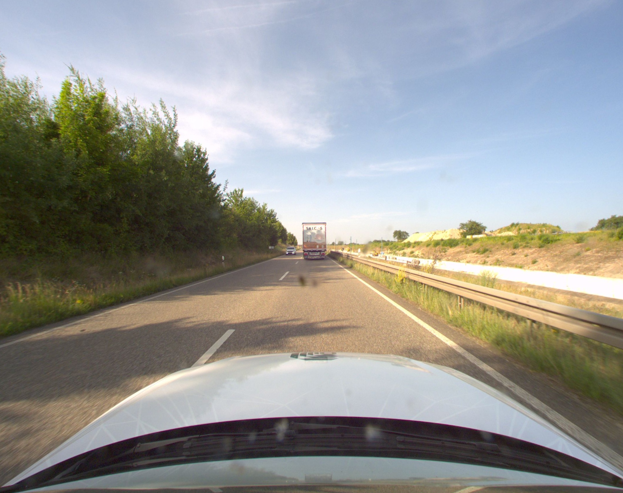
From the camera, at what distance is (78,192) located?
11.6 m

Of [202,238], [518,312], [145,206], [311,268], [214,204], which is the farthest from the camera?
[214,204]

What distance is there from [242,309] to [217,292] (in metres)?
3.10

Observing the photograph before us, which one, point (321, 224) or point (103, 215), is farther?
point (321, 224)

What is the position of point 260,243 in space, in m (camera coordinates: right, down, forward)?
(-9.16, -0.52, 50.60)

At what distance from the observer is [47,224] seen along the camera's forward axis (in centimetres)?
1108

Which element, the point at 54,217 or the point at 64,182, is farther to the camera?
the point at 54,217

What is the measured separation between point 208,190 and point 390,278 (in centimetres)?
2069

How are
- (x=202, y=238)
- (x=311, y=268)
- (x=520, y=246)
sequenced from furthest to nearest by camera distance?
(x=520, y=246)
(x=202, y=238)
(x=311, y=268)

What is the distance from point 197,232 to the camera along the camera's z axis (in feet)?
72.9

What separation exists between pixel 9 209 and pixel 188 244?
13713mm

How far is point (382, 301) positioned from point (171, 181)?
15.6m

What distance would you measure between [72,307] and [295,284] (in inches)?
274

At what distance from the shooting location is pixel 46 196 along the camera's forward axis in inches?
424

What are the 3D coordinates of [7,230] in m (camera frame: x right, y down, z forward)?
(-9.78, -0.51, 8.95)

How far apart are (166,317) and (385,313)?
4991mm

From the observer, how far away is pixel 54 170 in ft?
33.0

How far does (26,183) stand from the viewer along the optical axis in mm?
9642

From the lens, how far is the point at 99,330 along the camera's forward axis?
5438mm

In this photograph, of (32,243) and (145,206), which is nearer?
(32,243)

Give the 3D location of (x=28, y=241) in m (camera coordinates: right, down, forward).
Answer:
(-10.24, -0.16, 10.11)

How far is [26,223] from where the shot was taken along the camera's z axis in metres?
10.1

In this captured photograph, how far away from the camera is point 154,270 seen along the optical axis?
15.7 meters
